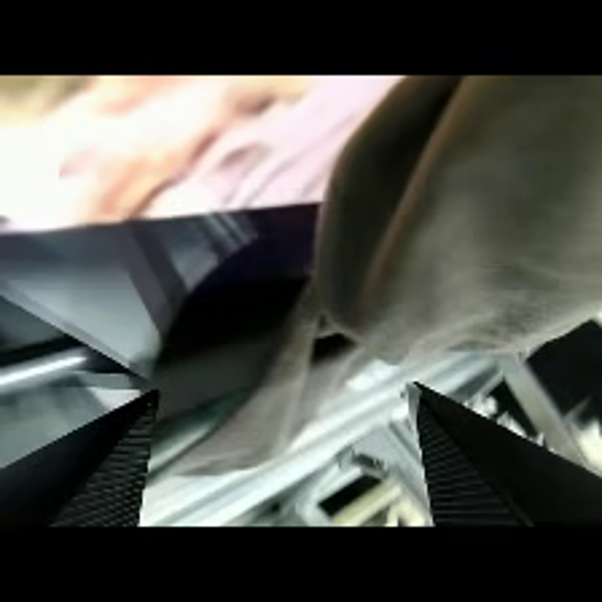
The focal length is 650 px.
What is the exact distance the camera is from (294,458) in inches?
13.79

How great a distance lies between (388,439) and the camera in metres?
0.387

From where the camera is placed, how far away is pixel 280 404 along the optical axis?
277mm

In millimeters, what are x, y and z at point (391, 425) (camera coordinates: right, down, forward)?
(68, 70, 395)

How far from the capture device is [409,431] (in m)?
0.400

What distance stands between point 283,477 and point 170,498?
72 mm

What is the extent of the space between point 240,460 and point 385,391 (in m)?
0.132

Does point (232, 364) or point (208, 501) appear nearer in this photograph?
point (232, 364)

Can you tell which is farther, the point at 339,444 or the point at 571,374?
the point at 571,374

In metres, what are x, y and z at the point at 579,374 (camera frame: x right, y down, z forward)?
(0.291, 0.062, 0.628)

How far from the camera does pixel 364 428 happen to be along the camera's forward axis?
0.385 metres

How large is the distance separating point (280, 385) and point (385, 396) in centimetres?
16.9

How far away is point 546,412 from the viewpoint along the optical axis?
477mm

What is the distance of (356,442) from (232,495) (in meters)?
0.091

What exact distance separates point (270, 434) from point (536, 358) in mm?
440

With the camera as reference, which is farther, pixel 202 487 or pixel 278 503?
pixel 278 503

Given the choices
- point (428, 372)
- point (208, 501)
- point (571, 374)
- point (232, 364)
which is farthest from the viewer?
point (571, 374)

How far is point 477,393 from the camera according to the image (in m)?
0.661

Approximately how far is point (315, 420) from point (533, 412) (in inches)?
8.18

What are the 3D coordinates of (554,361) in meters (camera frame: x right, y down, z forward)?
(0.274, 0.050, 0.642)

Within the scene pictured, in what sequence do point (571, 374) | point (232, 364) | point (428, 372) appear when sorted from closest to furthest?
point (232, 364) → point (428, 372) → point (571, 374)

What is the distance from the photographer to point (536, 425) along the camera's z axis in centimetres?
48.0

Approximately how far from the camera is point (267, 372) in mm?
247
